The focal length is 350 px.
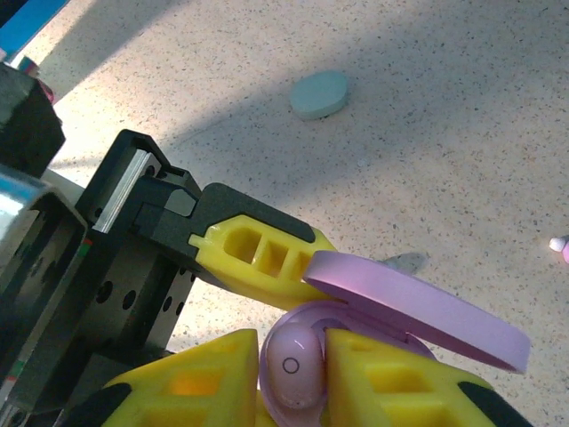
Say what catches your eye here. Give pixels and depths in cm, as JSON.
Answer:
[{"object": "lilac earbud", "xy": [291, 360], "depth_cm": 8.8}, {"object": "pale blue closed case", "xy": [318, 94], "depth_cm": 35.1}]

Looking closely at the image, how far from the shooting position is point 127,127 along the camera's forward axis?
41.7 centimetres

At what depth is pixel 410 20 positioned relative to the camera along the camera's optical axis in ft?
1.231

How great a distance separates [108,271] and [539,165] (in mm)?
369

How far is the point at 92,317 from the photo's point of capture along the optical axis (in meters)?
0.098

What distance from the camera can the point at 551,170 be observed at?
31.9cm

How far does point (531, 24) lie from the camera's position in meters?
0.349

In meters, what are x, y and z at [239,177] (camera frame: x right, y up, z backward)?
(-0.050, 0.043, -0.377)

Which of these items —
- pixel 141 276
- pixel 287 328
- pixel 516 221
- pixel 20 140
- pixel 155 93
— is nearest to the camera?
pixel 20 140

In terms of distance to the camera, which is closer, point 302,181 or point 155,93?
point 302,181

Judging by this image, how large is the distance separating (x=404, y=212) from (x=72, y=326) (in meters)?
0.301

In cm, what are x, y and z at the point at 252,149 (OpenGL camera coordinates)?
(-3.7, 7.3, -38.0)

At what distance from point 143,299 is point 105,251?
0.031m

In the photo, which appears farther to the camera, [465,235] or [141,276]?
[465,235]

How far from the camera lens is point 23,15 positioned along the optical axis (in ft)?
1.642

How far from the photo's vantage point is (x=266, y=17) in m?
0.411

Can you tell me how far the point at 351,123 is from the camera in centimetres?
36.5

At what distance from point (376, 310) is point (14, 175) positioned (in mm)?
80
